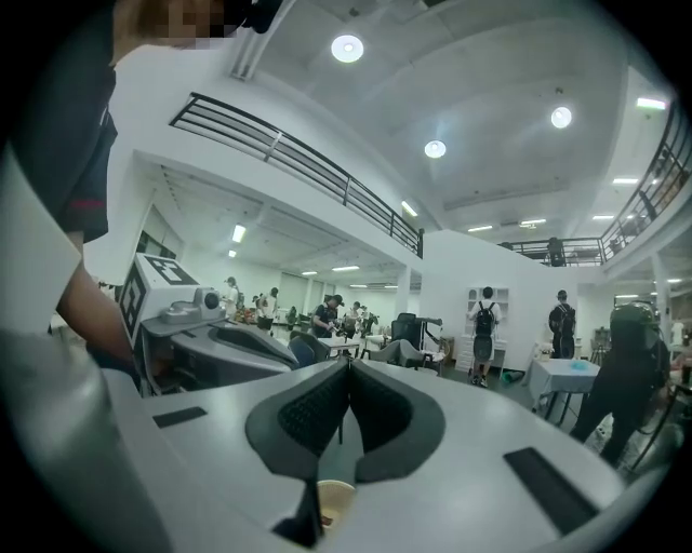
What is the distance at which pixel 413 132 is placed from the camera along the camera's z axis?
11.720 feet

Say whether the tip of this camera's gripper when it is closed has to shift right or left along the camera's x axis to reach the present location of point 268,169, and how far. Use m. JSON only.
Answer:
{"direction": "left", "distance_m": 1.097}

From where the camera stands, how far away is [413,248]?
17.029ft

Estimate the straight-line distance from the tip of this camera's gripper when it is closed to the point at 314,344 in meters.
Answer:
1.633

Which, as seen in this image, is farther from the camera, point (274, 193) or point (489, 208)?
point (489, 208)

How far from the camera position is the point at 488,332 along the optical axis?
8.262 feet

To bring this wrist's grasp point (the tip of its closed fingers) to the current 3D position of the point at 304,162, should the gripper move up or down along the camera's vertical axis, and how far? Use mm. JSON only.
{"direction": "up", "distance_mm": 2164}

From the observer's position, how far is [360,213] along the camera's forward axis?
3652 millimetres

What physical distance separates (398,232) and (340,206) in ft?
8.589

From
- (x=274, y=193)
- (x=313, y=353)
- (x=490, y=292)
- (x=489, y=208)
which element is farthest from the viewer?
(x=489, y=208)

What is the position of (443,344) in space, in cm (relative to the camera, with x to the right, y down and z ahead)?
(222.2, 153.0, 331.9)

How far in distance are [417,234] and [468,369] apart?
4.316 meters

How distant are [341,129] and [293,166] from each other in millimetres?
2017

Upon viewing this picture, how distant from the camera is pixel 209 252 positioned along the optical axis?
4.711 m

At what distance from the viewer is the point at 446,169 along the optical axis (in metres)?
4.665

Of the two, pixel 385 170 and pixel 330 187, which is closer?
pixel 330 187

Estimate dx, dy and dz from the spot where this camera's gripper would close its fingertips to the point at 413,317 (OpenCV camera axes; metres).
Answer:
(1.187, 0.648, 2.671)

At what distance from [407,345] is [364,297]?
16.626 feet

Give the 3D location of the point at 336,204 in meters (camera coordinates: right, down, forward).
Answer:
(-0.193, -1.273, 2.675)

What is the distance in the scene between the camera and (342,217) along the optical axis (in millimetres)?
2784

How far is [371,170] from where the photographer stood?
421.6 centimetres

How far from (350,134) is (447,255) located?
425.5cm

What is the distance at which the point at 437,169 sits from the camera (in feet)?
15.554

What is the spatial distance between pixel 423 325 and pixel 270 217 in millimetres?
3909

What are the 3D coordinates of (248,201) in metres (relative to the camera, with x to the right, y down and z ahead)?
(-1.824, -1.406, 2.552)

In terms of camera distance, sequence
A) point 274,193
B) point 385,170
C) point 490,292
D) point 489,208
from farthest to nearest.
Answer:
1. point 489,208
2. point 385,170
3. point 490,292
4. point 274,193
